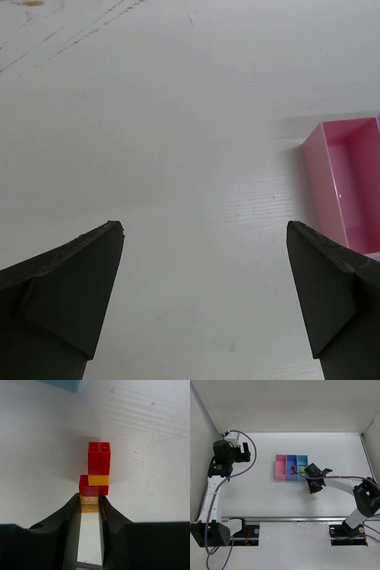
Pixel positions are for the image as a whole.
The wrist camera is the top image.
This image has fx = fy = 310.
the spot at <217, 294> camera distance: 38.4 cm
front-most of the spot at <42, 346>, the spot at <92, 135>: the spot at <42, 346>
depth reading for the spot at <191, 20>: 48.4 cm
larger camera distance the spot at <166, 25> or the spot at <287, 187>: the spot at <166, 25>
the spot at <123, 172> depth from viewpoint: 42.6 cm
